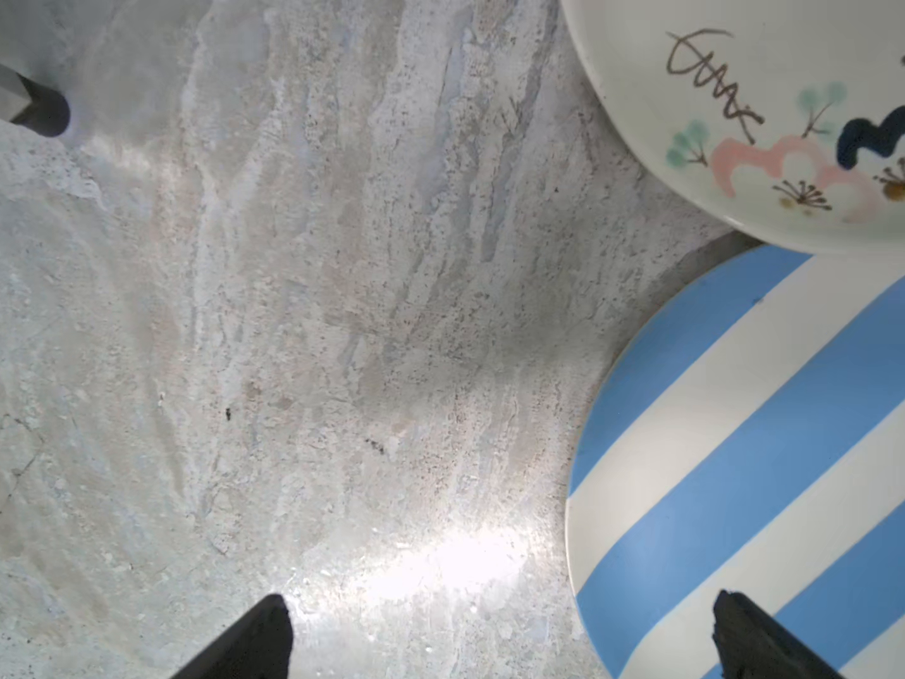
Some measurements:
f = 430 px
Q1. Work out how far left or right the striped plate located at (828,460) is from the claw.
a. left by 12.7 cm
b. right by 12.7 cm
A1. b. right by 12.7 cm

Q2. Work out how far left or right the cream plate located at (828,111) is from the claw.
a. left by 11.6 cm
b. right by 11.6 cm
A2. b. right by 11.6 cm

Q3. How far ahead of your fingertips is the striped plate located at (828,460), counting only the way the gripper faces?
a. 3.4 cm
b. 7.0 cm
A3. b. 7.0 cm

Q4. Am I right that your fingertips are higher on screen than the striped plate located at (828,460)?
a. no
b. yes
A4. a. no

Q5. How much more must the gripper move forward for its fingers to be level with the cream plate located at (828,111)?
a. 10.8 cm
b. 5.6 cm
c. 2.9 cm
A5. a. 10.8 cm

